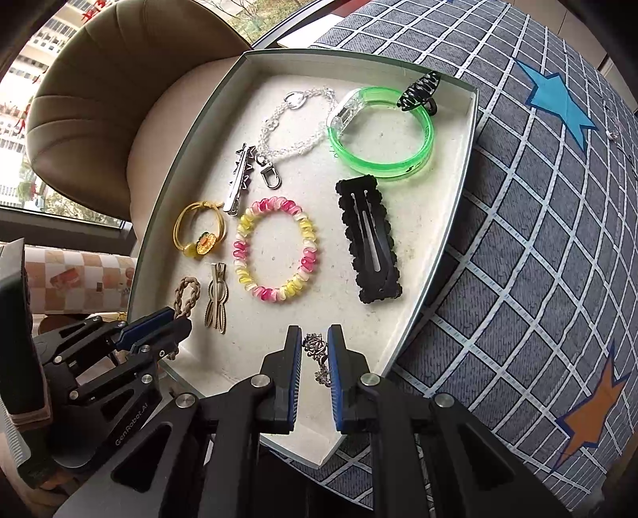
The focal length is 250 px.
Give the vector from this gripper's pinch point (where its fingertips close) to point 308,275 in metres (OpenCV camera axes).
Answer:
(-0.004, -0.034, 0.034)

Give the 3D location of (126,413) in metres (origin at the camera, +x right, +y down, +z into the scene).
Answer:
(-0.090, 0.069, 0.078)

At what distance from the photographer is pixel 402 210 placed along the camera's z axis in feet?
0.499

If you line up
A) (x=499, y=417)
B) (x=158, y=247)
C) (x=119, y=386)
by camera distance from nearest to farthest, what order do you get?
(x=119, y=386)
(x=499, y=417)
(x=158, y=247)

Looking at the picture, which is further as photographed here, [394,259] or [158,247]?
[158,247]

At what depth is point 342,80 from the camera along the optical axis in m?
0.165

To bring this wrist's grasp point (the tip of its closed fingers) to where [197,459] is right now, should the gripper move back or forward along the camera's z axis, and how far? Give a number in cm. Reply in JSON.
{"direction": "back", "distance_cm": 8.0}

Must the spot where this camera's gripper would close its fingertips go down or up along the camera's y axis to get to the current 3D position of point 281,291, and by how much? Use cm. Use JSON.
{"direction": "up", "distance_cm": 2.3}

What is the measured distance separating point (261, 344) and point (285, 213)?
9.8cm

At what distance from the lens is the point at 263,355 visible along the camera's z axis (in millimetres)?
175

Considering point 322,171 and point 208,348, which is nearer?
point 322,171

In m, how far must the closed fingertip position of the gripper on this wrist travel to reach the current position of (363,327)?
0.043

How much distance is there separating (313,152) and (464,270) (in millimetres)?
138

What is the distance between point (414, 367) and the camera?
0.149 metres

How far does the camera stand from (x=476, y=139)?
139mm

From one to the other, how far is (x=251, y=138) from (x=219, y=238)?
9.1cm

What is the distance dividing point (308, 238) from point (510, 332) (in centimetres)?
16.3

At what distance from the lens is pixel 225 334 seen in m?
0.185

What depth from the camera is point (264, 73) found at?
183mm

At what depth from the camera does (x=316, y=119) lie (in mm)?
170

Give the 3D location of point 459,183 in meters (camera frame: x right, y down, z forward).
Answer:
(0.084, -0.051, 0.116)

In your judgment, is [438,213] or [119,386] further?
[438,213]

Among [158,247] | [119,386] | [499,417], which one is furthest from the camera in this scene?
[158,247]

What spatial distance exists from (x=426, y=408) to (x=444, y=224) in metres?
0.099

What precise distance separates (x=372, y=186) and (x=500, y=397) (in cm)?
18.4

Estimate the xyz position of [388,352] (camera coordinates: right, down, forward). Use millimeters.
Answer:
(50, 53, 150)

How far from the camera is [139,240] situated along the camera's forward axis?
1.328 ft
